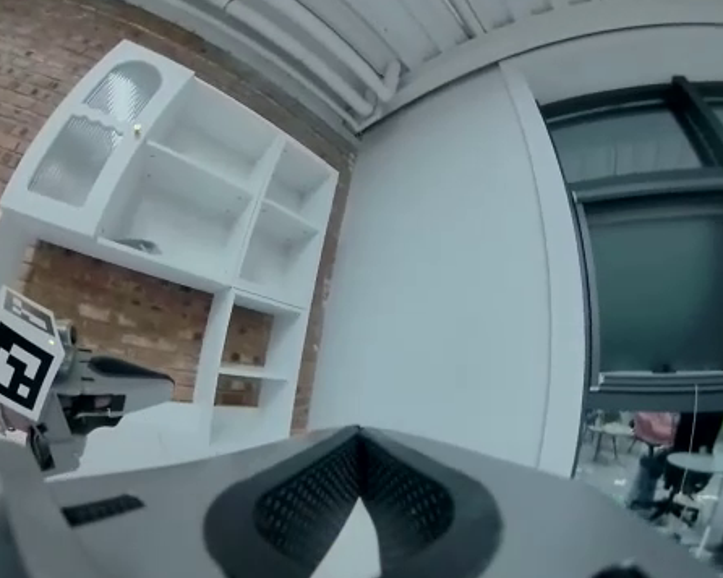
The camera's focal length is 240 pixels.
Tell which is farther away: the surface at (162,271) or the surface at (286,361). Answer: surface at (286,361)
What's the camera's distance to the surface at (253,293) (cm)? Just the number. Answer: 73.8
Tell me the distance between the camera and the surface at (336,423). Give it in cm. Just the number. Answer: 99.8
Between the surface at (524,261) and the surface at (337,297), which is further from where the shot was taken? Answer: surface at (337,297)
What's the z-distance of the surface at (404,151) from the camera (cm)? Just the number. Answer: 128.0
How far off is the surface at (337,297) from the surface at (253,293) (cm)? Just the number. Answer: 56.7
